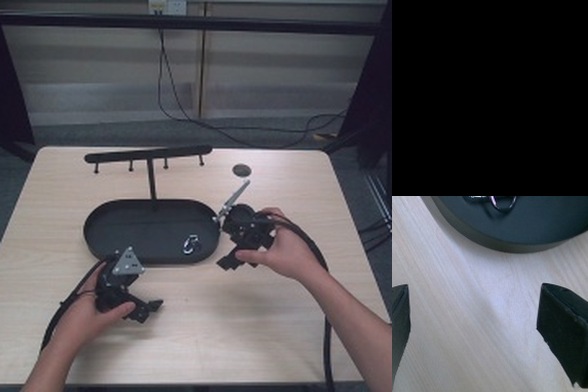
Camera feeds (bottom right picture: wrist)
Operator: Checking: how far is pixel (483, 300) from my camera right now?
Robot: 0.175 meters
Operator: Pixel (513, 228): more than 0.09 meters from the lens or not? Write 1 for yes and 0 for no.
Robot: 1
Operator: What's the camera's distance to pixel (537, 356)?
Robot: 0.179 meters
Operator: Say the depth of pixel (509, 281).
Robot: 0.179 meters
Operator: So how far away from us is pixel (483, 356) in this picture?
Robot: 0.172 meters
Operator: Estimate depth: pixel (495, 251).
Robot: 0.179 meters
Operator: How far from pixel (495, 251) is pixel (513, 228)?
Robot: 0.024 meters
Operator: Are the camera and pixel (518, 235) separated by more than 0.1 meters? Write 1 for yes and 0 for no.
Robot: 1
